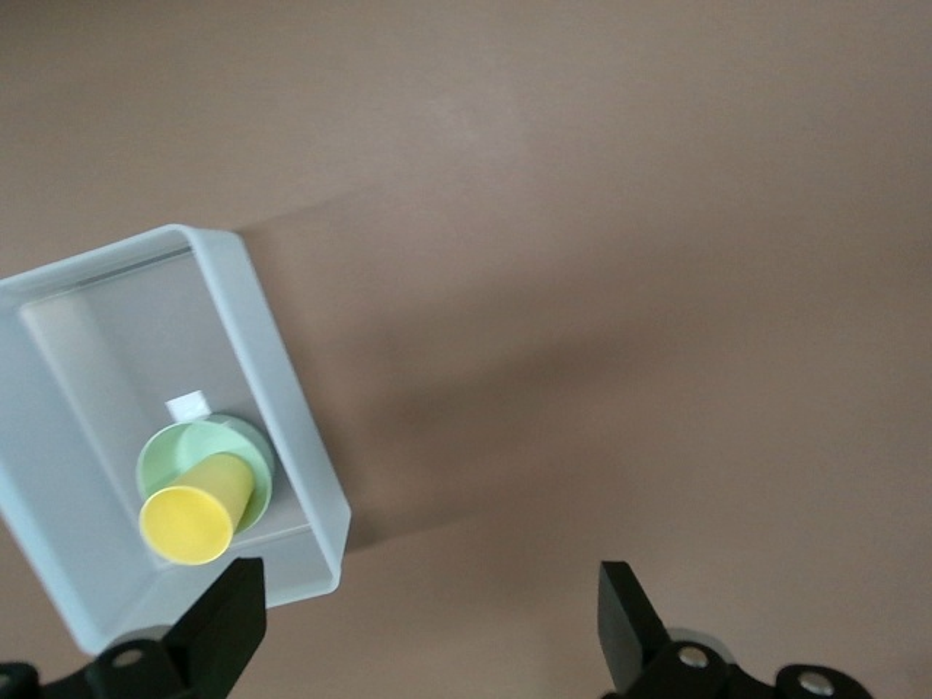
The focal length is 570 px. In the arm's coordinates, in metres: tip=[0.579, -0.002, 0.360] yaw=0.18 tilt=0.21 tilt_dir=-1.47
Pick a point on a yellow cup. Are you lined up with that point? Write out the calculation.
Yellow cup: pixel (190, 520)
Going straight down, the gripper lands at: (464, 306)
Gap right in the picture ~ -0.220 m
Gap up in the picture ~ -0.145 m
Picture right, in the arm's axes = (cos(yaw), sin(yaw)) = (cos(0.18), sin(0.18)) = (0.984, 0.179)
Picture up, in the arm's axes = (-sin(yaw), cos(yaw)) = (-0.179, 0.984)
Move = gap right * picture right + gap up * picture up = -0.220 * (0.984, 0.179) + (-0.145) * (-0.179, 0.984) = (-0.191, -0.182) m
New position = tip + move = (0.579, -0.002) + (-0.191, -0.182) = (0.388, -0.184) m
Length of the move = sqrt((-0.191)**2 + (-0.182)**2) = 0.264 m
Lined up (within 0.02 m)? 0.264 >= 0.02, so no
